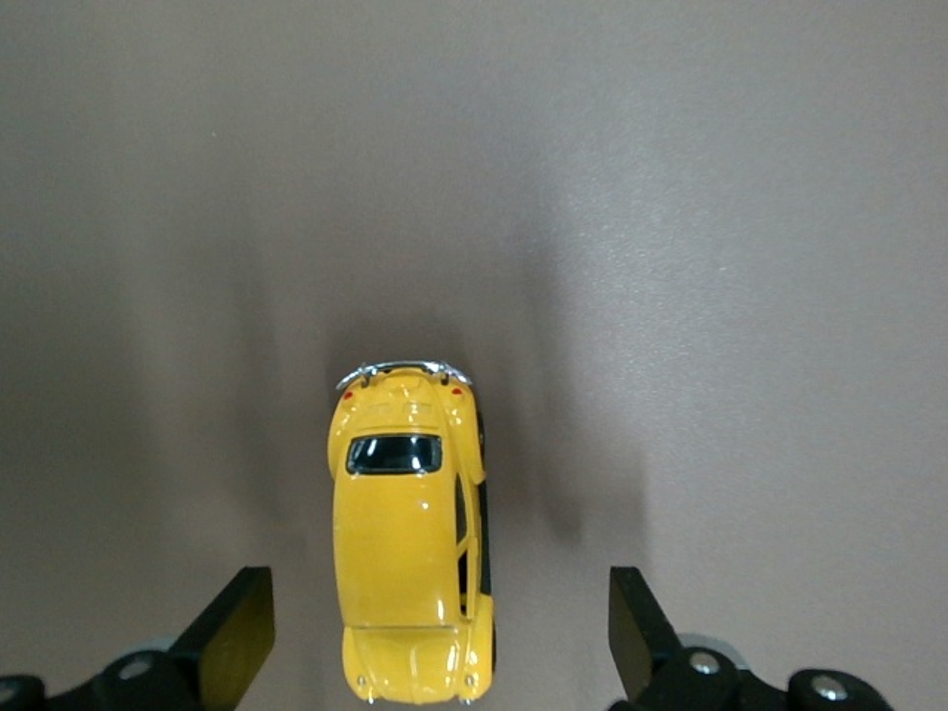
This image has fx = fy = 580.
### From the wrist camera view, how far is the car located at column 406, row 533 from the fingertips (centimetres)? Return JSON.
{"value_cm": 2.0}

